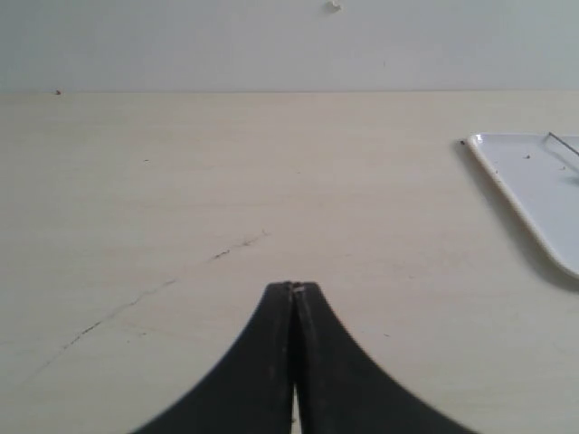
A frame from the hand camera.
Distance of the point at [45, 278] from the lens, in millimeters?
Roughly 352 millimeters.
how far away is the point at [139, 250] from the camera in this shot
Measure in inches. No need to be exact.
Around 15 inches.
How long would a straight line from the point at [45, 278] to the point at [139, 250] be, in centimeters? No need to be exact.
Roughly 7 centimeters.
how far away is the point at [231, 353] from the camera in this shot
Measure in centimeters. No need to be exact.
8 centimeters, roughly.
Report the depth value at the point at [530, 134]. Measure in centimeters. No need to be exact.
The depth is 58 centimeters.
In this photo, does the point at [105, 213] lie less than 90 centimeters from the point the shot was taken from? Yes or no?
yes
